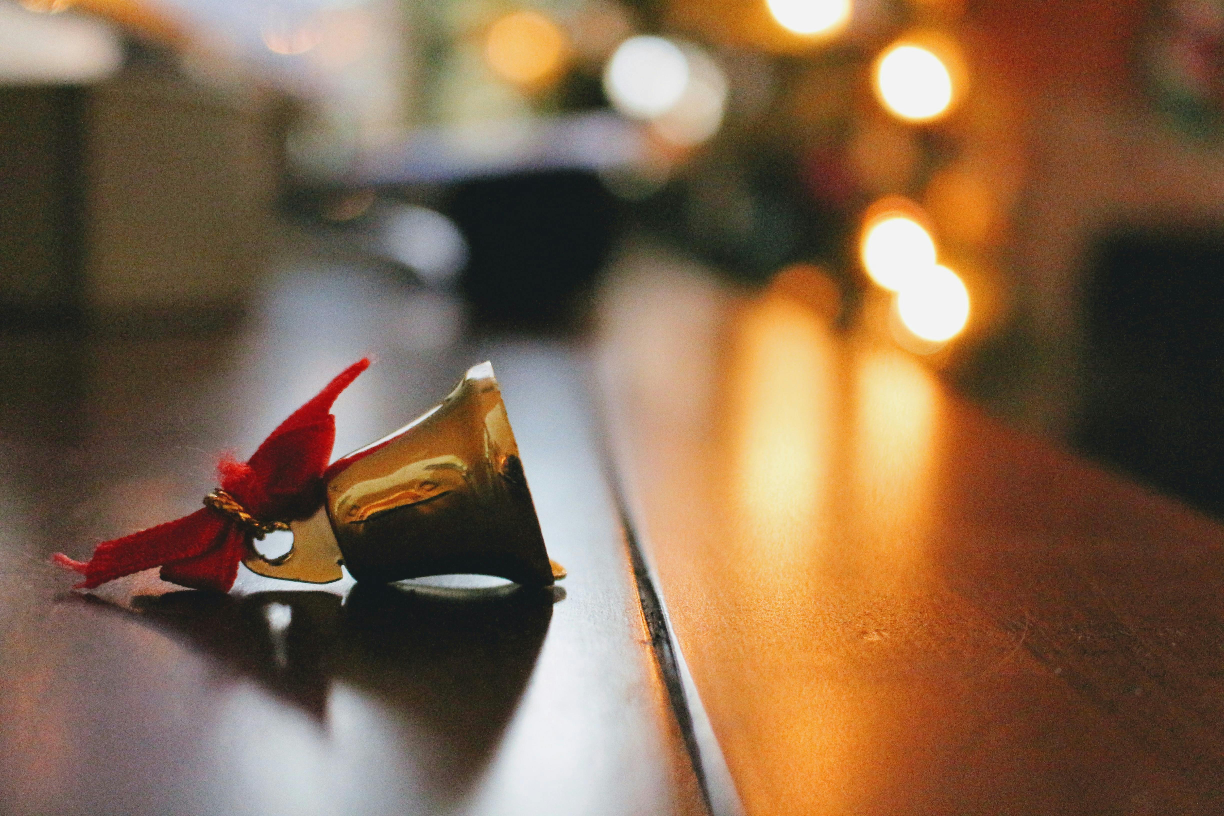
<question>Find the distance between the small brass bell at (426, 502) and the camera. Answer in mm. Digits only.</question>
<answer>217</answer>
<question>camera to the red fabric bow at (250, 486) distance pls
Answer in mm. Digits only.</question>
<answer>218</answer>
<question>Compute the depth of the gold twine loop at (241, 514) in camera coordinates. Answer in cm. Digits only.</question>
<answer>21.6</answer>
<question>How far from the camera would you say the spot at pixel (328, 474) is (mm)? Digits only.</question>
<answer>222</answer>
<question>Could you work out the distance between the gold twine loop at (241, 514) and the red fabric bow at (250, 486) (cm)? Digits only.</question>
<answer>0.4</answer>
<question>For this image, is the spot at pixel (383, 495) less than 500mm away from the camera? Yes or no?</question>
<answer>Yes</answer>
